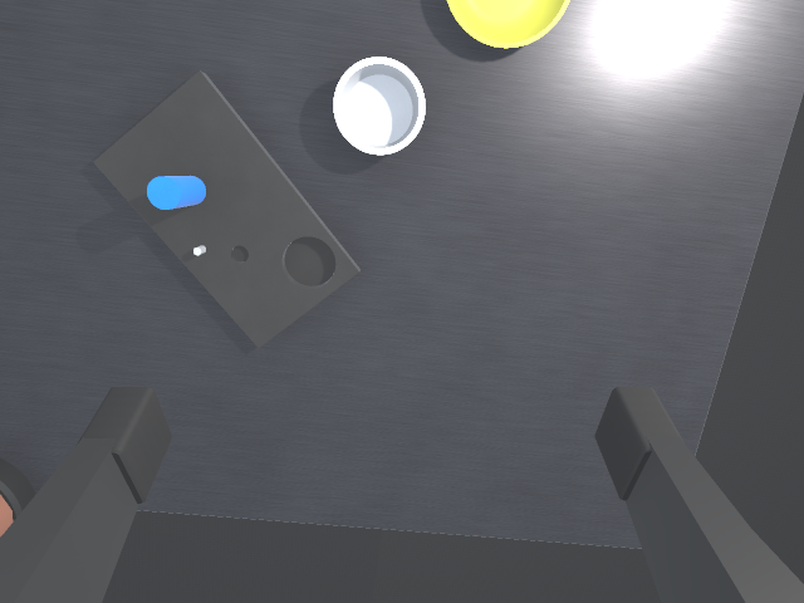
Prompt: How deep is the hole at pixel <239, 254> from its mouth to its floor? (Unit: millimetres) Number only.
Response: 4

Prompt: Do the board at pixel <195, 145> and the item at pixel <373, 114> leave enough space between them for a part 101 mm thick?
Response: nope

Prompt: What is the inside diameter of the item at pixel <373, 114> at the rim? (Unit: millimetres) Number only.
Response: 50

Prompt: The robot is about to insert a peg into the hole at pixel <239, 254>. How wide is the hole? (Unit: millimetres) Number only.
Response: 12

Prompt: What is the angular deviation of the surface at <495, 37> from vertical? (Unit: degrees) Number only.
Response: 46

